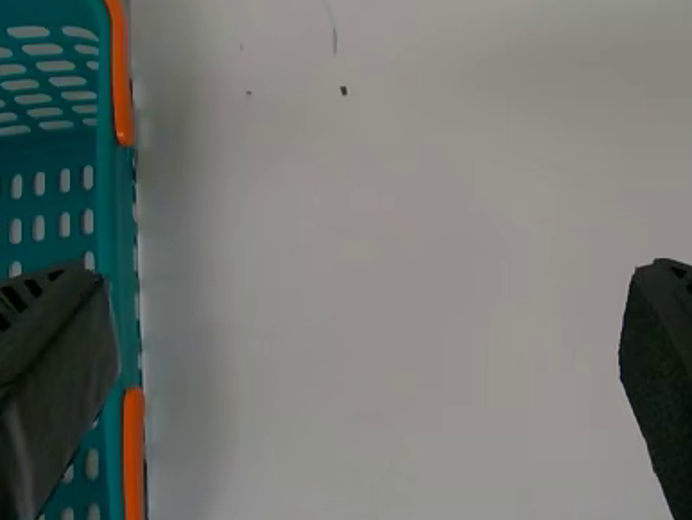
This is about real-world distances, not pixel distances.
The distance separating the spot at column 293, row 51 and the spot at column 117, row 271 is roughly 17.6 centimetres.
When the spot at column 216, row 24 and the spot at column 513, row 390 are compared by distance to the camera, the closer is the spot at column 513, row 390.
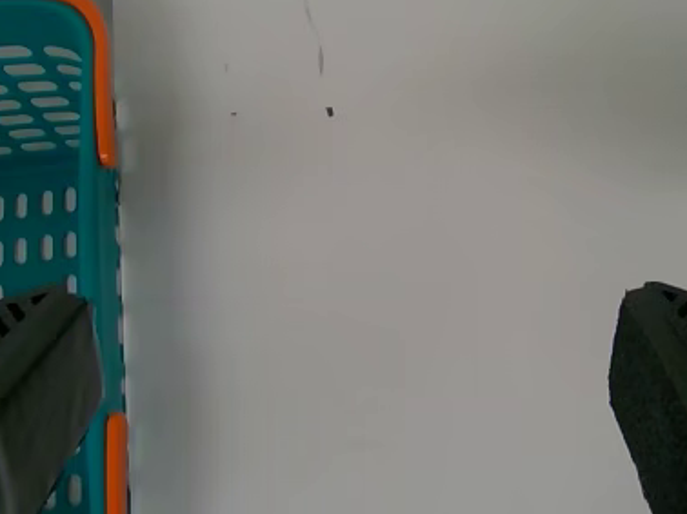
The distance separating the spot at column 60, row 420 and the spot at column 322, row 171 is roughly 33.2 centimetres.
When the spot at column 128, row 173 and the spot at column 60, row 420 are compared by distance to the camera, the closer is the spot at column 60, row 420.
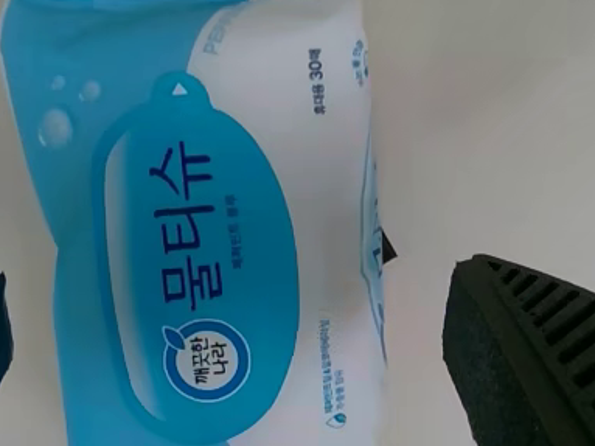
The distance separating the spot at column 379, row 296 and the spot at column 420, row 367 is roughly 6.4 centimetres.
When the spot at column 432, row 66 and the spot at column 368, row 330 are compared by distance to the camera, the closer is the spot at column 368, row 330.
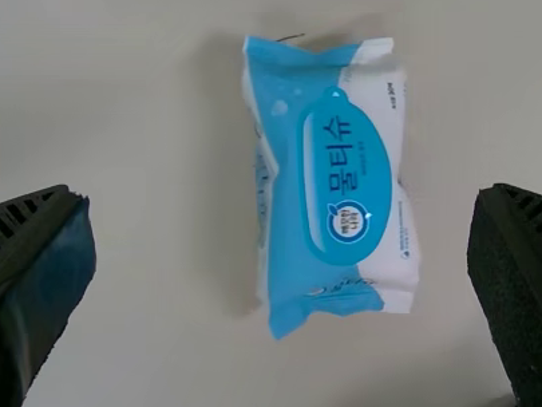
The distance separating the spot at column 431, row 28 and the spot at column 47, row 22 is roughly 21.8 centimetres.
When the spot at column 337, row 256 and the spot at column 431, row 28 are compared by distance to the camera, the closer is the spot at column 337, row 256.
